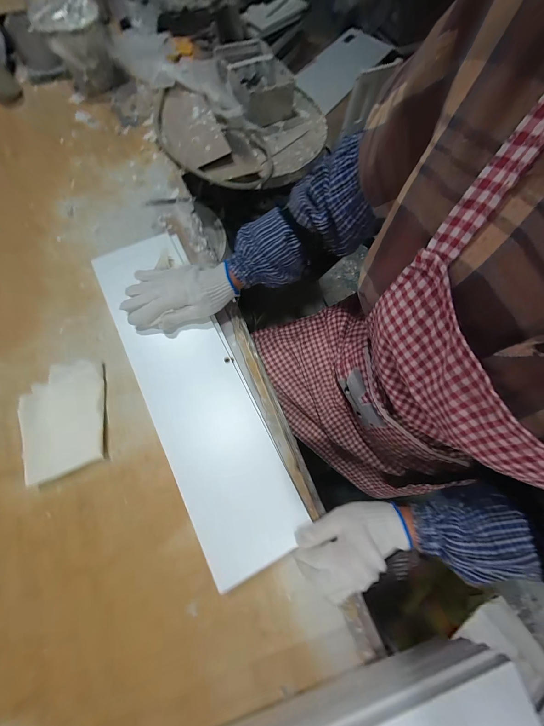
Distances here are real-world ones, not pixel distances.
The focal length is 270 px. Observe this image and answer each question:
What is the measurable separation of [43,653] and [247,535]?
0.279m

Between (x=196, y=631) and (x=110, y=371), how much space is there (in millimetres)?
383

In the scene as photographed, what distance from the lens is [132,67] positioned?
2.206 feet

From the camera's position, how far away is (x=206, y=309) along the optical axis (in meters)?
0.424

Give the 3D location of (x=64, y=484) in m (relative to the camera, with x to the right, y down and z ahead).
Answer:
(-0.297, 0.173, 0.379)

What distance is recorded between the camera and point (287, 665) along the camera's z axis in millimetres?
337

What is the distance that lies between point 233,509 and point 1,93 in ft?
3.445

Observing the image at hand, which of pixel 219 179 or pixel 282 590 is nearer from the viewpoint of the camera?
pixel 282 590

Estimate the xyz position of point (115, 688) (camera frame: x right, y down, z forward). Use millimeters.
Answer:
(-189, 394, 322)

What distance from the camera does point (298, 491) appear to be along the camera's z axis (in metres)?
0.389

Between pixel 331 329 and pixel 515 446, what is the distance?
33.3 centimetres

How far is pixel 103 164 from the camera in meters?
0.561

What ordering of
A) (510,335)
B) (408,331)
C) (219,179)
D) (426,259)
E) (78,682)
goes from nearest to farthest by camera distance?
(510,335) < (426,259) < (408,331) < (78,682) < (219,179)

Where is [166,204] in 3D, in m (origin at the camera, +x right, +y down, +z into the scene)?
(-0.220, -0.329, 0.553)

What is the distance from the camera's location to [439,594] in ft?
2.143

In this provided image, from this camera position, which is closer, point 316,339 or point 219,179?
point 316,339

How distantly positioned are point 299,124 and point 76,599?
1.041m

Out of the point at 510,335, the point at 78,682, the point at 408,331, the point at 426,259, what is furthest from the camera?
the point at 78,682

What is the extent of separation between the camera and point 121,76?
2.204ft

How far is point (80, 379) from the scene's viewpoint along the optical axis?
0.412 meters

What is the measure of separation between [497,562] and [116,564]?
0.457 m

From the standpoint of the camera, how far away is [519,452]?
19.1cm
